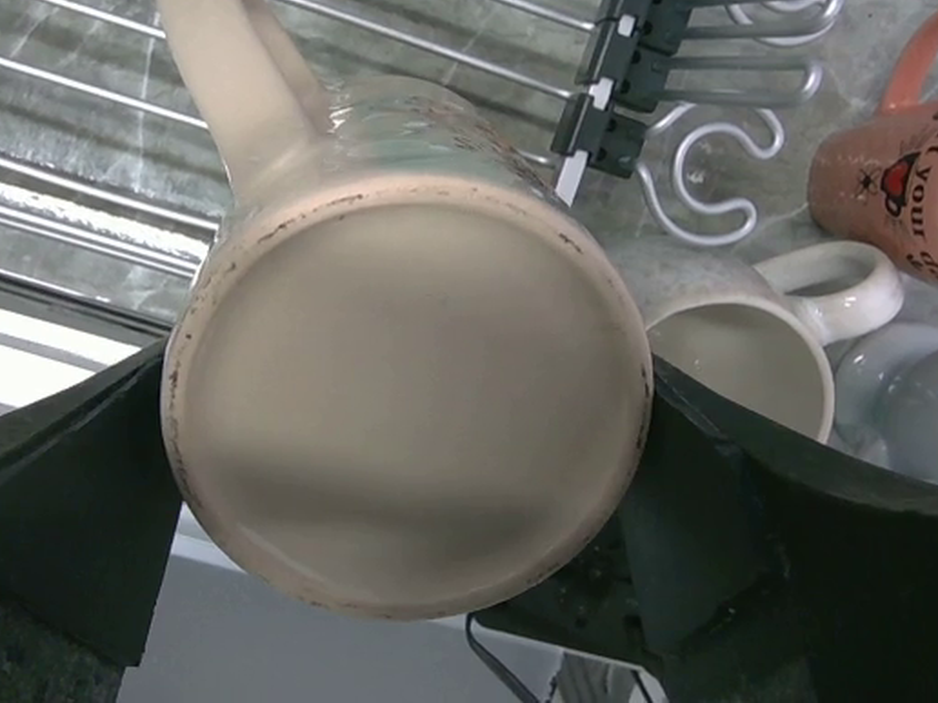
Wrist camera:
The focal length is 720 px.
Q1. How far must the end effector move forward until its tips are level with the cream-white cup near 749,349?
A1. I'd say 5.0 cm.

Q2. What distance along the pointing axis separates the jaws from the salmon-red cup near 908,186?
A2. The salmon-red cup near 908,186 is 8.3 cm ahead.

Q3. Give me the depth of the pale cup near 931,409.
A3. About 25.5 cm from the camera.

Q4. Relative to the gripper, how far over to the left or right is the salmon-red cup near 908,186?
A4. Best guess: 15.8 cm right.

Q5. Lateral offset, tool tip to the pale cup near 931,409?
A5. Something like 18.7 cm right.

Q6. right of the claw: the cream-white cup near 749,349? (Y/N)
A6. Y

